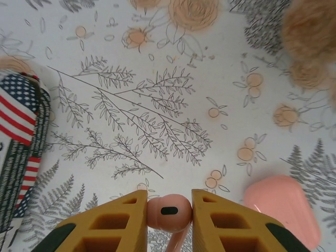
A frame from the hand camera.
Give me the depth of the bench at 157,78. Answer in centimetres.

17.4 cm

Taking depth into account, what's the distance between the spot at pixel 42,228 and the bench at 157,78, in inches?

6.6 in

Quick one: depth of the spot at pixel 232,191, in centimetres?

17.2 cm

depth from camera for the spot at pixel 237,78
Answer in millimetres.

169 mm

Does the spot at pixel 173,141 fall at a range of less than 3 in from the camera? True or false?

false

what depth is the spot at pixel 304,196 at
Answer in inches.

6.0 in

